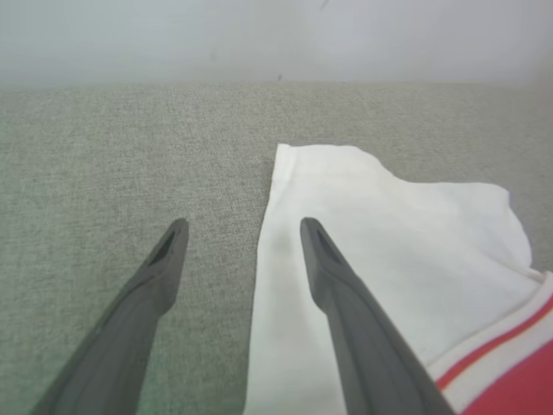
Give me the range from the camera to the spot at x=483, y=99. That's 11 inches.
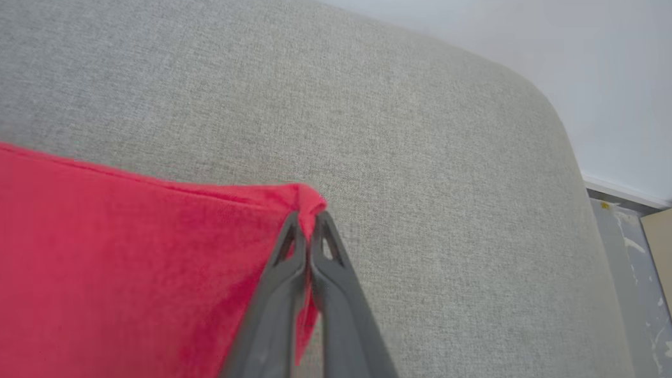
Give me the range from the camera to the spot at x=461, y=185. That's 8 inches.
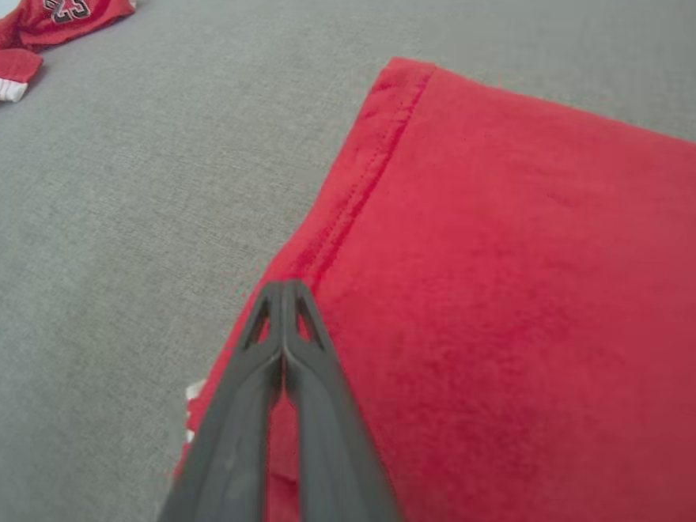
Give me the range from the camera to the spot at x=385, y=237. That's 5 inches.
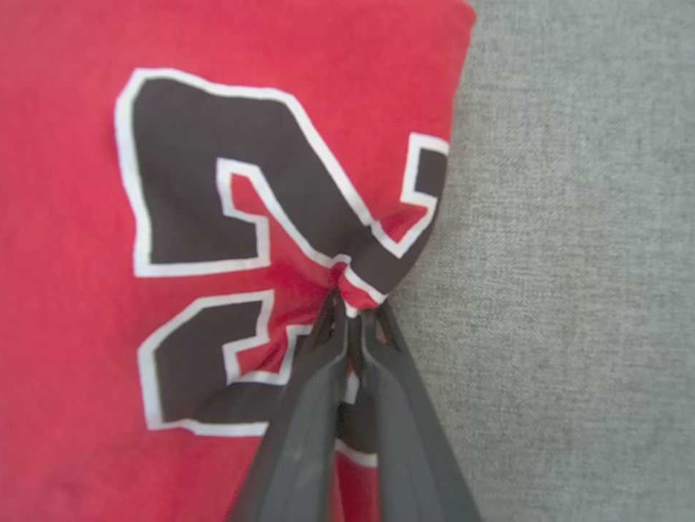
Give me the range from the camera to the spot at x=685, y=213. That's 3 inches.
